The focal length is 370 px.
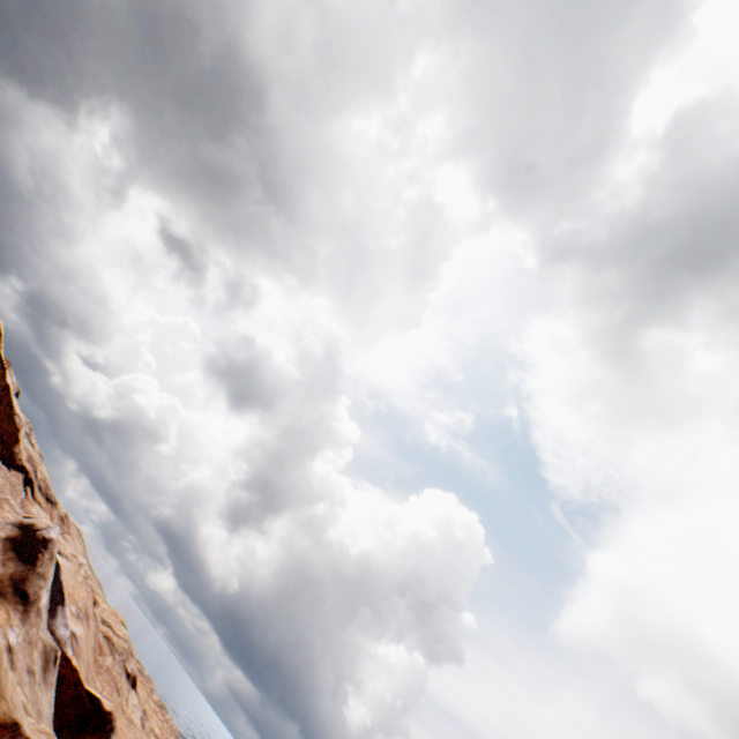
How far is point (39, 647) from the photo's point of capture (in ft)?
59.8

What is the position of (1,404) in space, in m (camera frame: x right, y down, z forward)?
(-39.81, 3.81, 40.00)

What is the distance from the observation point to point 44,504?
149 ft

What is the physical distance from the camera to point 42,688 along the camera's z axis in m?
17.7

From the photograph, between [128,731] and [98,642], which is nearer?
[128,731]

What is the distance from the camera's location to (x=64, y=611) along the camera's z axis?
24.9m

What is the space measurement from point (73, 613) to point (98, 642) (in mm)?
8225

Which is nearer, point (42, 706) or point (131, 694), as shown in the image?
point (42, 706)

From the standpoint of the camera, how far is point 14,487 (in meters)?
27.2

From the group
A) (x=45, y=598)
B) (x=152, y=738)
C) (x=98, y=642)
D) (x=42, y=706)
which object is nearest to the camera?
(x=42, y=706)

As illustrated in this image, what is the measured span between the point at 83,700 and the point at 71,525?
3675cm

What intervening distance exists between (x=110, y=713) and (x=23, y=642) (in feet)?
35.0

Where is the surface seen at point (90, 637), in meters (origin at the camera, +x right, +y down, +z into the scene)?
(-21.76, 20.95, 28.83)

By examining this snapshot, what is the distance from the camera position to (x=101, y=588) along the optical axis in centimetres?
5394

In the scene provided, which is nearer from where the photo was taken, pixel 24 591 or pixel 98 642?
pixel 24 591

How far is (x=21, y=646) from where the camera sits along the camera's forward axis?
54.7 ft

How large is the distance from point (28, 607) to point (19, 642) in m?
1.80

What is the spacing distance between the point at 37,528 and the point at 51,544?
46.1 inches

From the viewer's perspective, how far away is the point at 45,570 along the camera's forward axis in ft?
64.7

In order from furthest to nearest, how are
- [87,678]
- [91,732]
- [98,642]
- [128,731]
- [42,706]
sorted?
[98,642] → [128,731] → [87,678] → [91,732] → [42,706]

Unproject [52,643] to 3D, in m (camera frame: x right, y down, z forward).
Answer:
(-16.62, 14.38, 19.38)

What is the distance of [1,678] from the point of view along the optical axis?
7246 mm

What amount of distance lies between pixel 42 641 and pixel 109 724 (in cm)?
908
